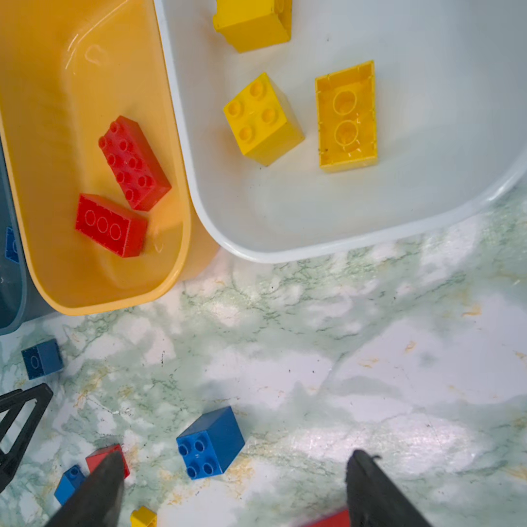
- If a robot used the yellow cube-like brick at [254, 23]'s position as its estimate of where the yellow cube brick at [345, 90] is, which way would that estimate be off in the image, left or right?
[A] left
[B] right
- A
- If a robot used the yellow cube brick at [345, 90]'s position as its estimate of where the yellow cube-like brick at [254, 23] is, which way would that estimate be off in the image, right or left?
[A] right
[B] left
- A
